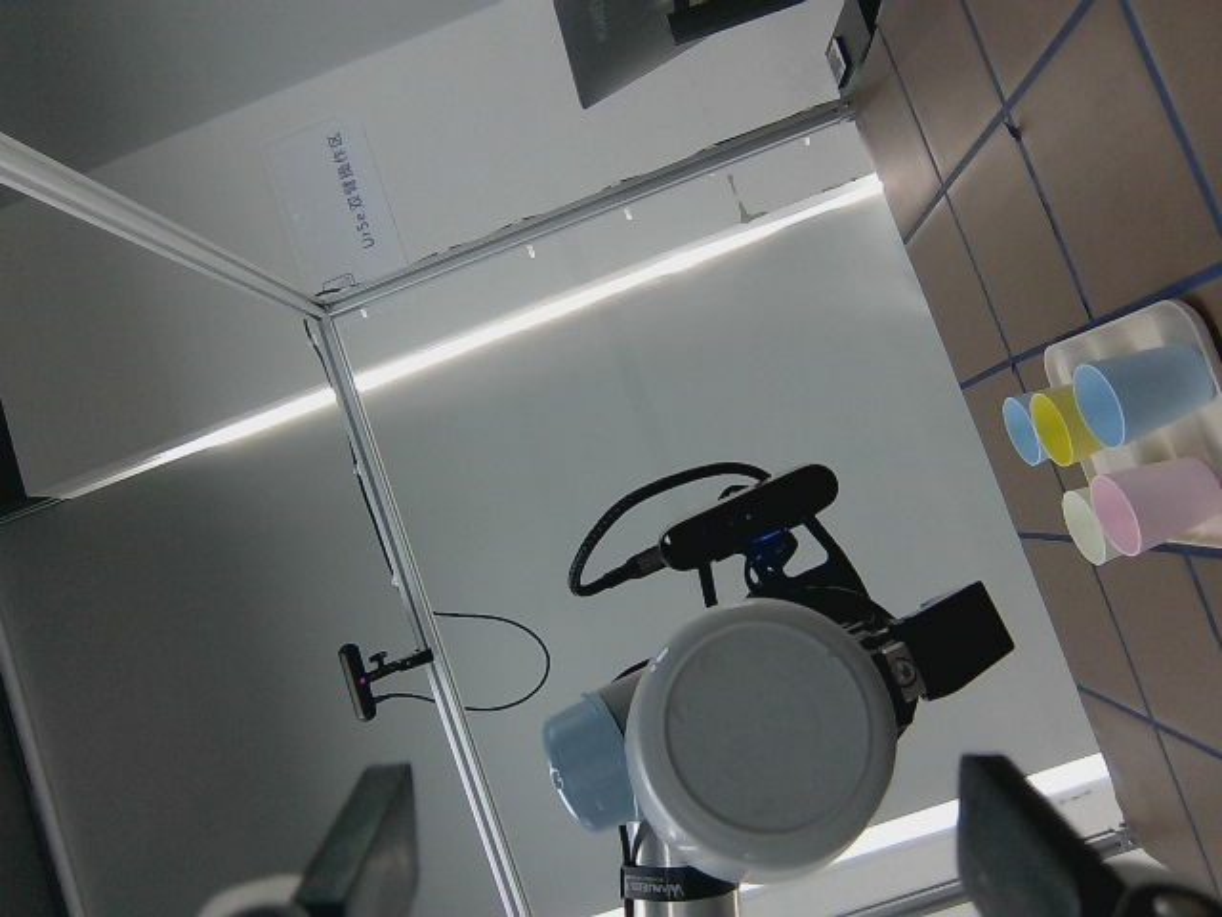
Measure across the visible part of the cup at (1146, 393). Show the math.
Physical size ≈ 6.5 cm
Opposite edges: (1136, 353), (1155, 429)
Size in pixels = sqrt((1155 - 1136)^2 + (429 - 353)^2) = 78 px
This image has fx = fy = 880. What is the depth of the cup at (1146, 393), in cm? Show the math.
Depth = focal length * physical size / size in pixels = 880 * 6.5 / 78 = 73.3 cm
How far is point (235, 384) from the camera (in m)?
2.550
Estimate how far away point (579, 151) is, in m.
2.569
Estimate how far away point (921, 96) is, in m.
1.107
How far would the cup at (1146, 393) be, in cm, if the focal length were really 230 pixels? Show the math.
Depth = focal length * physical size / size in pixels = 230 * 6.5 / 78 = 19.2 cm
